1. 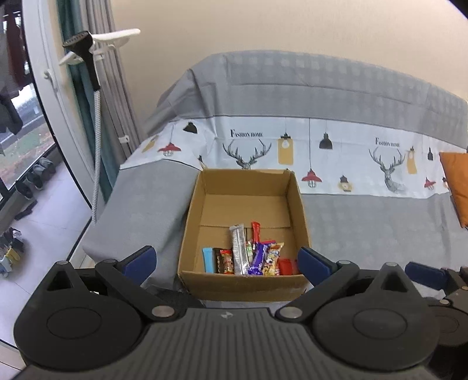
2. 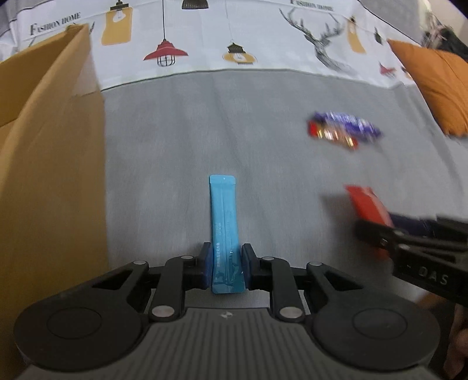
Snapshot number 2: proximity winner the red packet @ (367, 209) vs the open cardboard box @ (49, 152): The open cardboard box.
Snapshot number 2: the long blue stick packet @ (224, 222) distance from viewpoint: 18 centimetres.
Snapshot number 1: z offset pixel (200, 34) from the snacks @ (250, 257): 24 centimetres.
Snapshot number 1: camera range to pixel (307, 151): 80 centimetres.
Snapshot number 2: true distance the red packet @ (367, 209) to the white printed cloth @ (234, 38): 40 centimetres.
